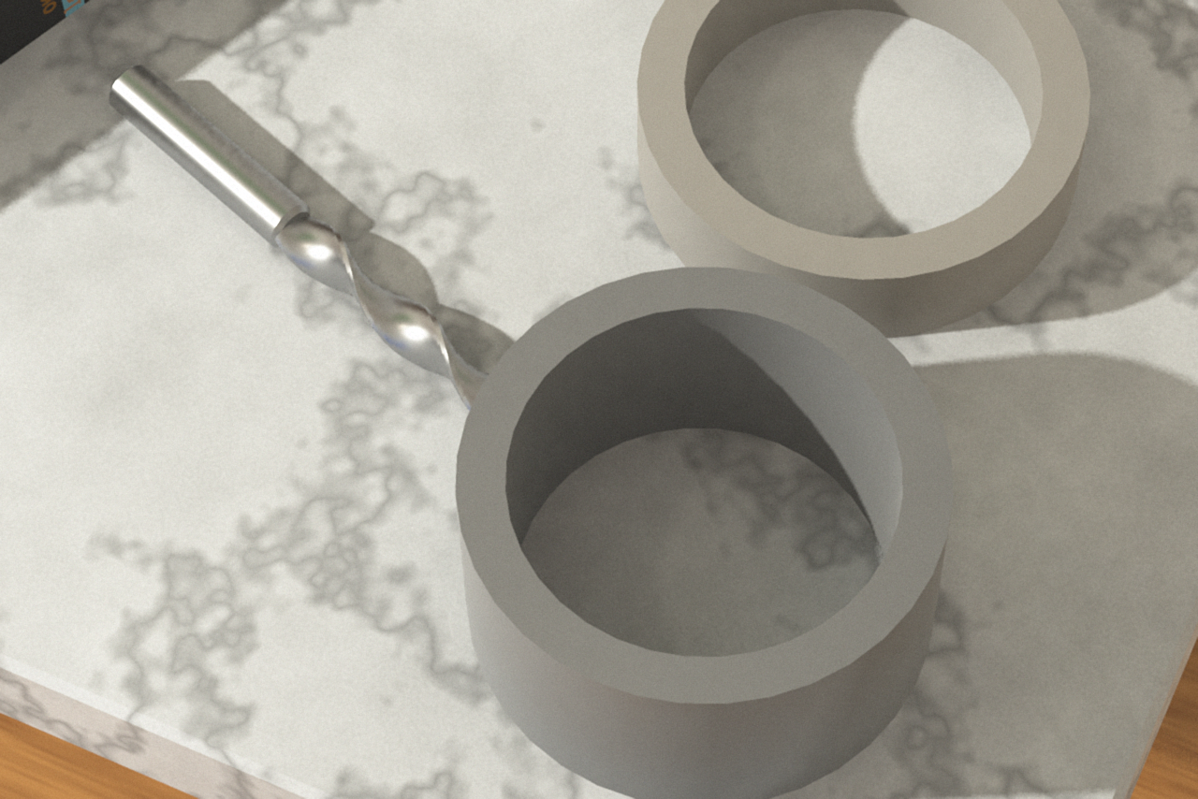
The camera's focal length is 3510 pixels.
> How far away does the spot at x=502, y=788 sit from the point where this was shot? Roughly is fine.
69 cm
> How far away does the spot at x=903, y=319 sit from the point where this was shot? Roughly is fine.
74 cm
> How far away does the spot at x=648, y=718 sit from the point where this was shot? Roughly is fine.
66 cm
> How far away does the spot at x=639, y=283 sit from the point where this was shot? Roughly is fine.
69 cm
> How far away does the spot at x=637, y=668 sit from the point where this was shot? Roughly is fine.
65 cm
> How far away does the spot at x=490, y=301 sit from the point where this was shot? Roughly is fine.
75 cm
> What's the distance from my viewpoint to the spot at x=131, y=285? Roughly is fine.
75 cm
